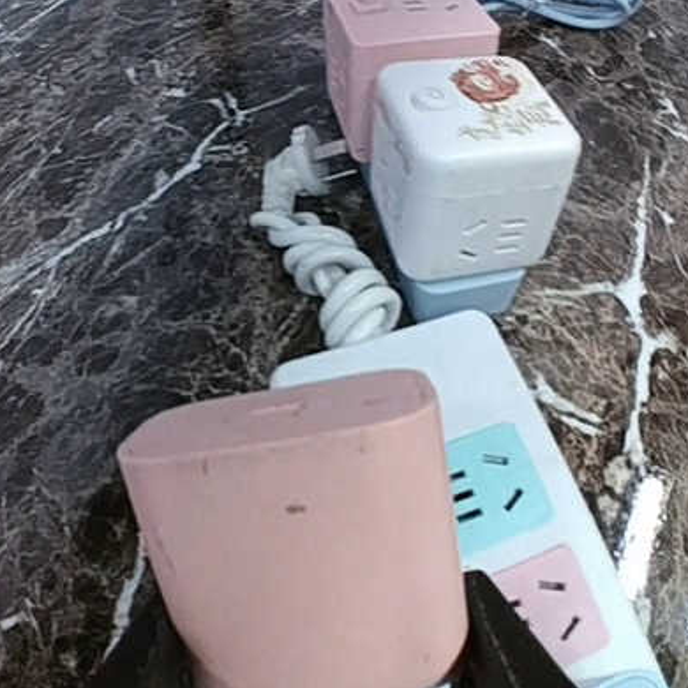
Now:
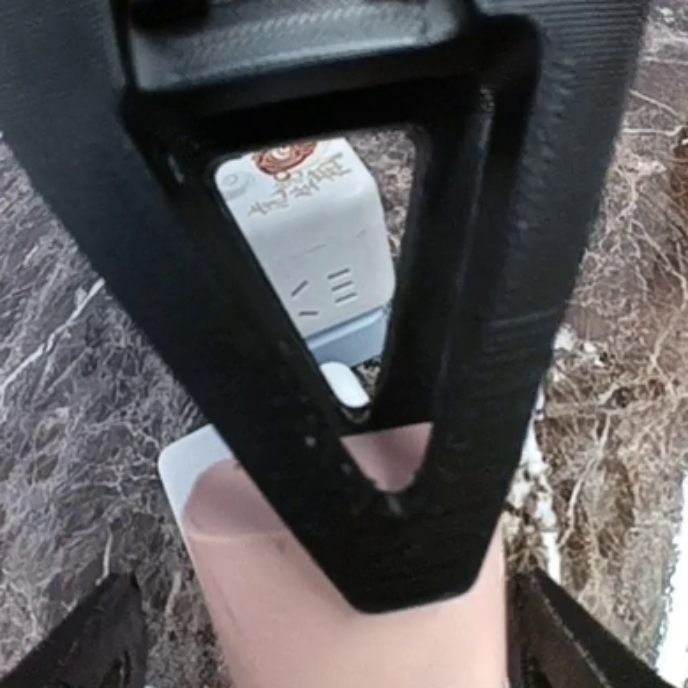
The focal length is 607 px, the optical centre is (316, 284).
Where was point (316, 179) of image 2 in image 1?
[526, 120]
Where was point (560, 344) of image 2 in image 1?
[666, 345]
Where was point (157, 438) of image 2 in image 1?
[246, 351]
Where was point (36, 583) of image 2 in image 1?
[75, 491]
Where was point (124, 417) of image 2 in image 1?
[206, 320]
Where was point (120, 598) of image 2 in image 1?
on the gripper
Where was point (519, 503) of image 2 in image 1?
[620, 489]
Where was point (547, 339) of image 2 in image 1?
moved
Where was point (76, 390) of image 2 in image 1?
[149, 280]
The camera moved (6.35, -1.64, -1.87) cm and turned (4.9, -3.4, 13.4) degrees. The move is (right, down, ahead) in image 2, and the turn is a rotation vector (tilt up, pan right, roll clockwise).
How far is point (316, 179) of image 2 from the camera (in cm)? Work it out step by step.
Same point in image 1: (526, 120)
Lens distortion: too large to triangulate
Depth by eye ~ 19.5 cm
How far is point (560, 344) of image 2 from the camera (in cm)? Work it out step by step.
Same point in image 1: (666, 345)
Lens distortion: too large to triangulate
Depth by eye ~ 23.0 cm
